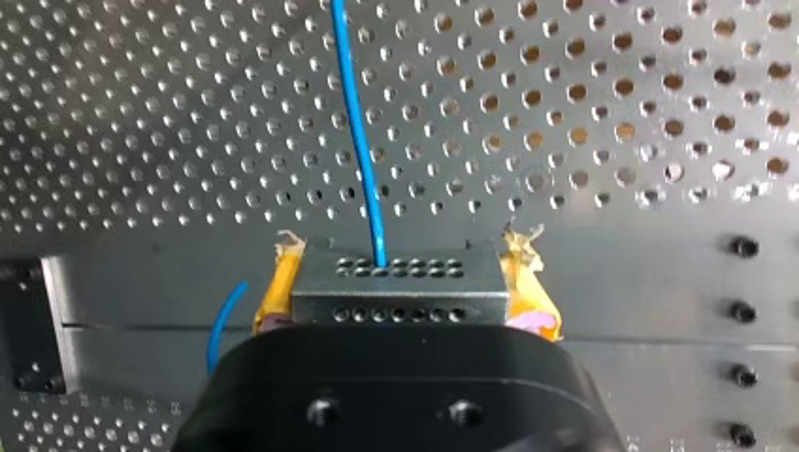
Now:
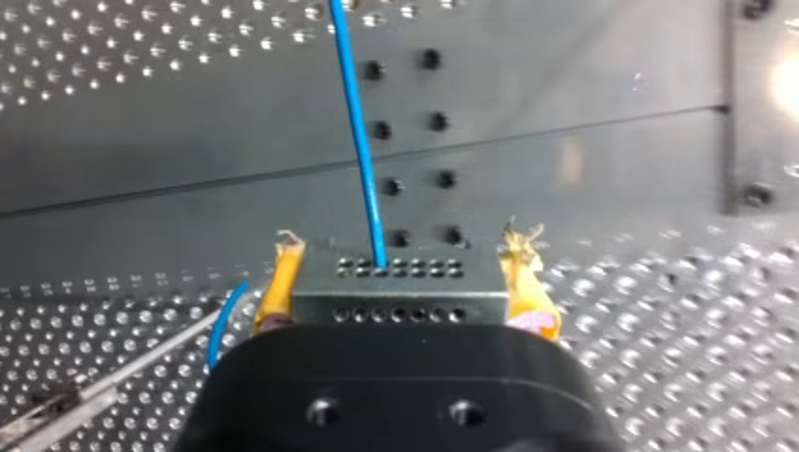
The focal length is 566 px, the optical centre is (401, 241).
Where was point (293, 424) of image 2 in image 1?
on the gripper
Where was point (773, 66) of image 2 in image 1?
out of view
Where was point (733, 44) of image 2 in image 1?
out of view
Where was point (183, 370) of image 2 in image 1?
out of view
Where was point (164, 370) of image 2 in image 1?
out of view
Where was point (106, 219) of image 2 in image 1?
hidden
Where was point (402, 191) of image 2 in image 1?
[755, 378]
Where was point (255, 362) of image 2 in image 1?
on the gripper
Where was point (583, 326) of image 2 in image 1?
out of view
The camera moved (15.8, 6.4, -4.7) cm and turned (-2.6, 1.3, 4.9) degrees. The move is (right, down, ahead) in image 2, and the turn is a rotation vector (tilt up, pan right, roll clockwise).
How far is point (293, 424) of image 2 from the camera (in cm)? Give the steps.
Match in image 1: it moves with the camera, so can't triangulate
Depth ≈ 7.0 cm
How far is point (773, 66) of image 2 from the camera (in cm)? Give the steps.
Match in image 1: out of view, so can't triangulate
Depth ≈ 25.2 cm
